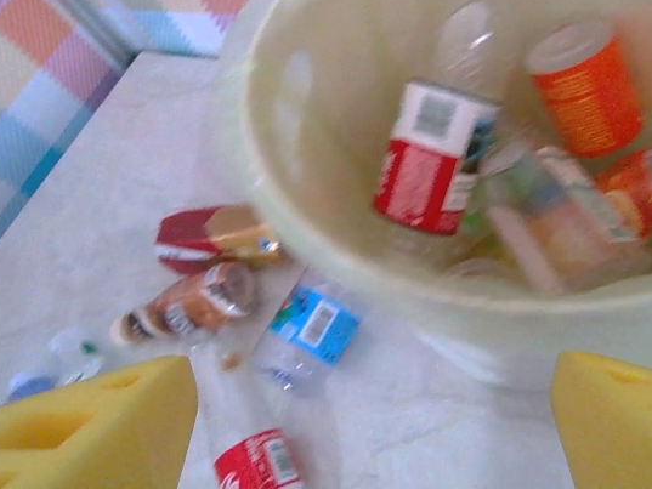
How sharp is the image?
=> Somewhat blurry and grainy.
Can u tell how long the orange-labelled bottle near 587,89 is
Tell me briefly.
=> Maybe 9.2 cm.
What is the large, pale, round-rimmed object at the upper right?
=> It is a large open tub or bin holding bottles and other containers.
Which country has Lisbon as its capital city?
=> Lisbon is the capital of Portugal.
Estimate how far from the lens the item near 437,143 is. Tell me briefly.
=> Close to 29.2 cm.
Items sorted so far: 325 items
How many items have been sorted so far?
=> So far, 325 items have been sorted.
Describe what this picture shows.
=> A gripper with yellow fingers is above a pale surface scattered with bottles and packaging, next to a large tub holding more containers.
